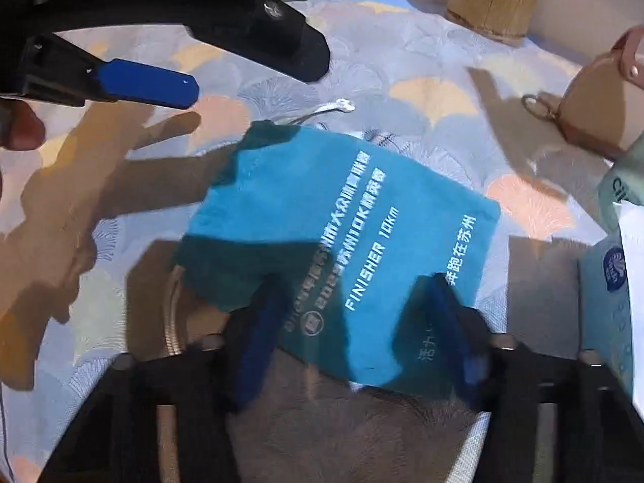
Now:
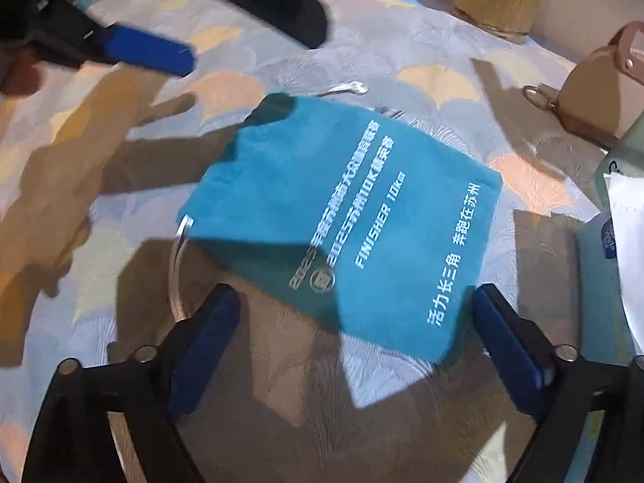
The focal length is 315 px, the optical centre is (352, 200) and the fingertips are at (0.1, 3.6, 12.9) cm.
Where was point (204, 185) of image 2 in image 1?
[199, 216]
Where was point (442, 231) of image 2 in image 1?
[435, 269]
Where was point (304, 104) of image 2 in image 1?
[292, 135]
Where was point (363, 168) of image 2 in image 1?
[353, 205]
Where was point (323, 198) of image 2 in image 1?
[313, 240]
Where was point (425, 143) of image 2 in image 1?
[417, 173]
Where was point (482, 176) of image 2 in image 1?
[478, 207]
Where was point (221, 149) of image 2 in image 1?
[213, 175]
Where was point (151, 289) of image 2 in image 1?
[152, 321]
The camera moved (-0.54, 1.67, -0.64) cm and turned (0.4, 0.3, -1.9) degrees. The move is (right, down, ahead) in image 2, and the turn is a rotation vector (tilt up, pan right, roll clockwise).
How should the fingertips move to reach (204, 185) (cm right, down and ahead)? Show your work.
Match in image 1: (199, 216)
Lens distortion: too large to triangulate
Estimated depth ~ 12.5 cm
Right of the camera ~ -6.4 cm
Down from the camera ~ -0.7 cm
Offset = (right, down, depth) - fingertips = (-6.4, -0.7, 12.5) - (0.1, 3.6, 12.9) = (-6.5, -4.3, -0.4) cm
Between the fingers? no
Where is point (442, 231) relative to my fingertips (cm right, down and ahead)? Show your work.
Match in image 1: (435, 269)
Lens distortion: small
Corrected for the turn = (435, 269) rotated by (-0.4, -0.3, 1.9) degrees = (431, 274)
Disparity in y = 274 - 231 = 43 px
Pixels from centre = 274 - 200 = 74 px
Depth = (focal length * move down - pixels from centre * move ahead) / disparity = (315 * 1.67 - 74 * (-0.64)) / 43 = (526.05 - (-47.36)) / 43 = 573.41 / 43 = 13.3 cm
Right of the camera = (x - centre x) * depth / focal length = (442 - 352) * 13.3 / 315 = 3.8 cm
Down from the camera = (y - centre y) * depth / focal length = (231 - 200) * 13.3 / 315 = 1.3 cm
Offset = (right, down, depth) - fingertips = (3.8, 1.3, 13.3) - (0.1, 3.6, 12.9) = (3.7, -2.3, 0.4) cm
Between the fingers? no
